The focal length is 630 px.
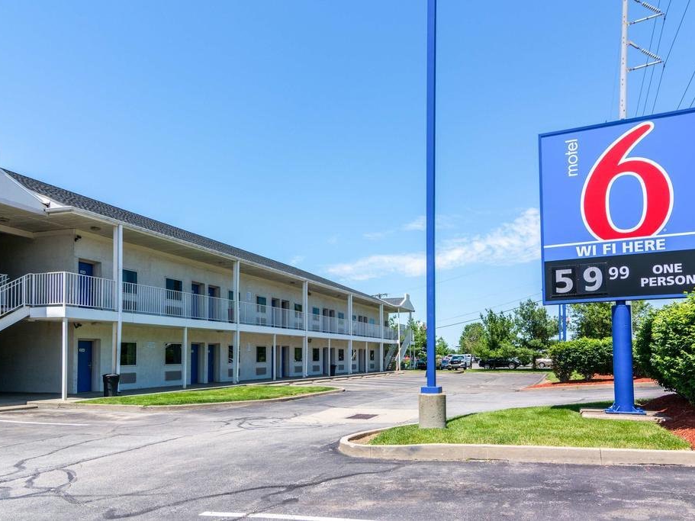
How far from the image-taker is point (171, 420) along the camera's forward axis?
14.9 meters

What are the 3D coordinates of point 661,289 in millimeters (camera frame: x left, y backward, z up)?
(-6052, -12096, -559)

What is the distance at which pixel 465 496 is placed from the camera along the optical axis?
6.80m

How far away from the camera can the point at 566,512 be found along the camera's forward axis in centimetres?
609

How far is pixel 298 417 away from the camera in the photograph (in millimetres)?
15665

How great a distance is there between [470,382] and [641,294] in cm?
2449

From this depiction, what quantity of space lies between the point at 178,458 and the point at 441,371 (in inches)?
2098

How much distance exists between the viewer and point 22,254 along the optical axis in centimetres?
2326

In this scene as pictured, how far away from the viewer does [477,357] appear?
232ft

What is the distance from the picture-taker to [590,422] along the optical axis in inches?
465

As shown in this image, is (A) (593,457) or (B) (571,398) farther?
(B) (571,398)

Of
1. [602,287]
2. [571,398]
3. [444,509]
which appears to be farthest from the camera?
[571,398]

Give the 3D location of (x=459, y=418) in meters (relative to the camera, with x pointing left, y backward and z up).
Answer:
(-2.27, -12.72, -3.20)

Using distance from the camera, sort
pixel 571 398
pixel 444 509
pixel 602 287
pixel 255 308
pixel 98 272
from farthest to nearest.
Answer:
pixel 255 308, pixel 98 272, pixel 571 398, pixel 602 287, pixel 444 509

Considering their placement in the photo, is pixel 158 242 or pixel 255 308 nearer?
pixel 158 242

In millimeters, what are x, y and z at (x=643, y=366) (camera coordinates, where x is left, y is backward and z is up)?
(-6666, -14147, -2390)

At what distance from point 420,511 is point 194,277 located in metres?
24.7

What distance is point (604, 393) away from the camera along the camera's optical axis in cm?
2194

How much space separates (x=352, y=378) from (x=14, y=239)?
21702 millimetres

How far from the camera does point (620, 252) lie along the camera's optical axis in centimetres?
1262

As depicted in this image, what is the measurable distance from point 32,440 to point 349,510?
26.2 ft

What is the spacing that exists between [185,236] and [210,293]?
325cm

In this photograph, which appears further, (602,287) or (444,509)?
(602,287)
